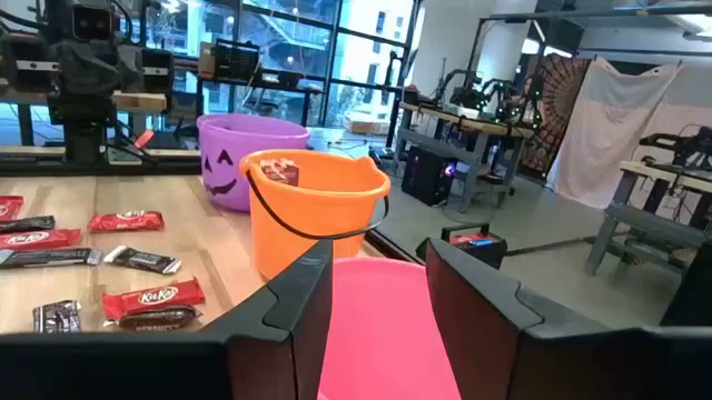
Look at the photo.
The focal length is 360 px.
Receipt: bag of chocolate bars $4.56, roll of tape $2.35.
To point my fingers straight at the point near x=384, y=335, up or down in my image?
Down

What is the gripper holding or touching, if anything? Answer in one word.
Bucket

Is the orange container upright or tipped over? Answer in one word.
Upright

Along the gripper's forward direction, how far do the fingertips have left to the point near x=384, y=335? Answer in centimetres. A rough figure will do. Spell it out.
Twelve centimetres

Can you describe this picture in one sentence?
A robot gripper faces a wooden table with scattered candy bars and colourful Halloween-style buckets, in a workshop with large windows and other workbenches behind.

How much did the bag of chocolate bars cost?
The bag of chocolate bars cost $4.56.

